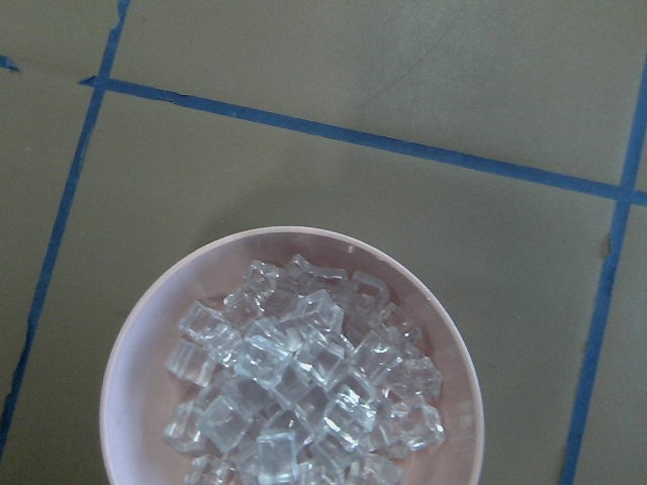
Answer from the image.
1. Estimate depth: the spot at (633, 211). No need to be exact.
33 centimeters
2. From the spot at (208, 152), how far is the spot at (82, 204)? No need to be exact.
11 centimeters
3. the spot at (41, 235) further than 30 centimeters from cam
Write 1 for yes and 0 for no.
1
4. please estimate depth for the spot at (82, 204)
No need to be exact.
37 centimeters
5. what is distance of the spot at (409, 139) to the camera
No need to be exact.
35 centimeters
